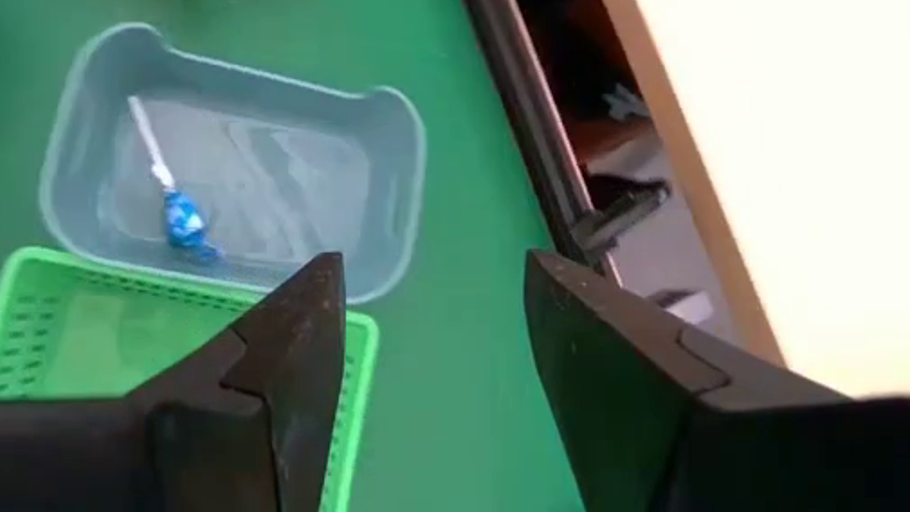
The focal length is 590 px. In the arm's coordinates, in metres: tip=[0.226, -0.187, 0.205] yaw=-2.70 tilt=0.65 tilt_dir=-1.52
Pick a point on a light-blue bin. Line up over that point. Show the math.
Light-blue bin: at (235, 159)
Spot straight below the gripper: (282, 313)
Error right in the image ≈ -0.028 m
Error up in the image ≈ 0.079 m
Image right, in the arm's axes = (cos(yaw), sin(yaw)) = (cos(-2.70), sin(-2.70)) = (-0.904, -0.427)
Image up, in the arm's axes = (-sin(yaw), cos(yaw)) = (0.427, -0.904)
Move = error right × image right + error up × image up = -0.028 × (-0.904, -0.427) + 0.079 × (0.427, -0.904) = (0.059, -0.059) m
Goal = tip + move = (0.226, -0.187) + (0.059, -0.059) = (0.285, -0.246) m
Length of the move = √(0.059² + (-0.059)²) = 0.083 m
Already lined up (within 0.02 m)? 0.083 ≥ 0.02, so no
